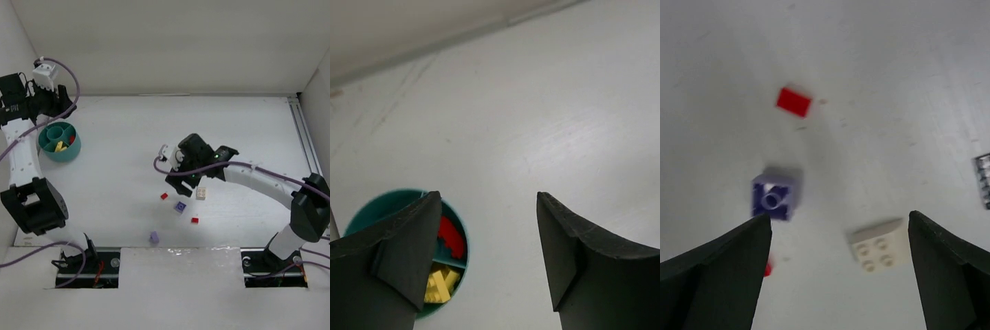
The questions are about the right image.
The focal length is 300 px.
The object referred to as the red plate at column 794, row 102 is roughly 25mm long.
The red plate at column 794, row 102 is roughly 16mm across.
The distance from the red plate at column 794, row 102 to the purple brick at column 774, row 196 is 74mm.
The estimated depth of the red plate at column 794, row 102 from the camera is 226mm.
